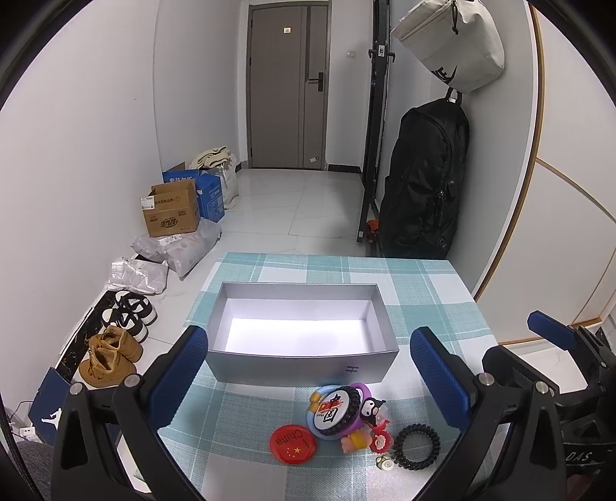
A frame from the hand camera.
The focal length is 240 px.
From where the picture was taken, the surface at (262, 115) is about 209 cm away.
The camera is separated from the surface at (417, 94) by 70 cm.
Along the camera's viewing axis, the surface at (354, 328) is 29 cm out.
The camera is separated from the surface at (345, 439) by 16 cm.
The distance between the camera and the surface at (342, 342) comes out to 27 cm.
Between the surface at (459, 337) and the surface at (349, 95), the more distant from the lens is the surface at (349, 95).
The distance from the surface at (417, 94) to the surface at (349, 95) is 154 cm.
